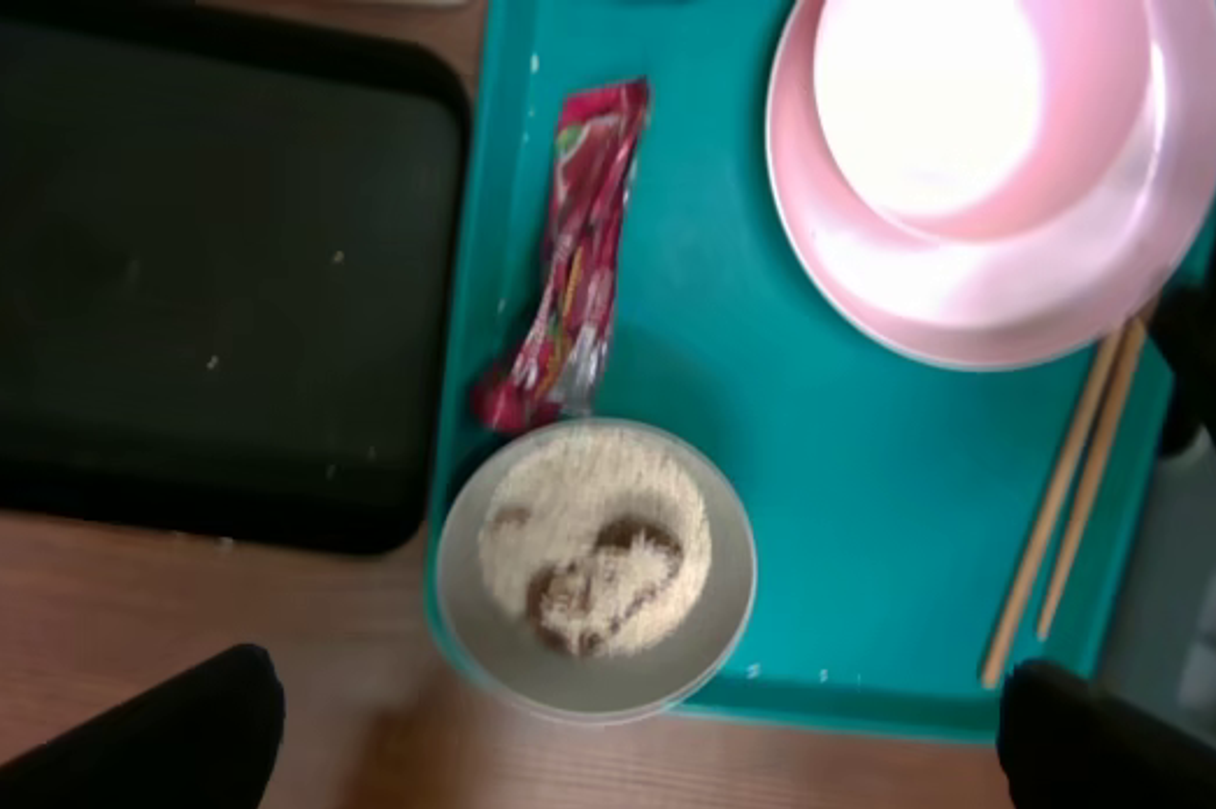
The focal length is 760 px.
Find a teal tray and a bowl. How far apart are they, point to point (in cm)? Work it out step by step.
Teal tray: at (882, 452), depth ≈ 33.3 cm
Bowl: at (603, 689), depth ≈ 30.5 cm
Gap in the image plane ≈ 15.4 cm
Depth gap = 33.3 − 30.5 = 2.8 cm
Total distance = √(gap in the image plane² + depth gap²) = √(15.4² + 2.8²) = 15.7 cm
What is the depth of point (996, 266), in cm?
31.7
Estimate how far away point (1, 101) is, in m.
0.282
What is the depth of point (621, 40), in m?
0.294
